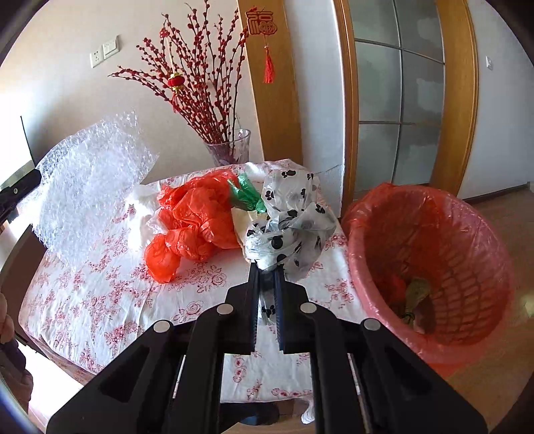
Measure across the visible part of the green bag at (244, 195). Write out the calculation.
True size ≈ 4.1 cm
Edge pixels: (230, 202), (257, 190)
Apparent size = √((257 - 230)² + (202 - 190)²) = 30 px
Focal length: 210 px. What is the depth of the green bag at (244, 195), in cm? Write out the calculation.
Distance = focal length · true size / apparent size = 210 · 4.1 / 30 = 28.7 cm
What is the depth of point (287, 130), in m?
0.761
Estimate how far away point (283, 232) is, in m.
0.113
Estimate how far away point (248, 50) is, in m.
0.555
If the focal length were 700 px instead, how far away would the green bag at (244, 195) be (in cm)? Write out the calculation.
Distance = focal length · true size / apparent size = 700 · 4.1 / 30 = 95.7 cm
